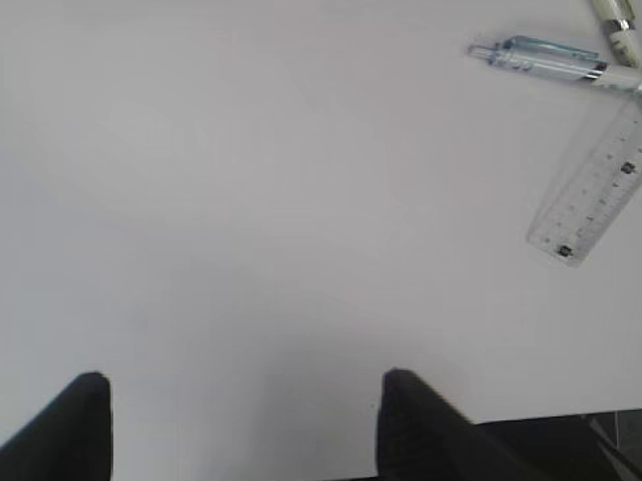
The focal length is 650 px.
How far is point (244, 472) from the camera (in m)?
0.356
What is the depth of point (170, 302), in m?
0.347
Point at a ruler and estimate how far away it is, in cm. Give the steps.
Position in the image: (572, 223)
Opposite edges: (578, 169), (624, 206)
Size in pixels = sqrt((624 - 578)**2 + (206 - 169)**2) = 59 px
Real size ~ 2.9 cm
Depth = focal length * real size / size in pixels = 650 * 2.9 / 59 = 31.9 cm
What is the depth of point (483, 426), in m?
0.365
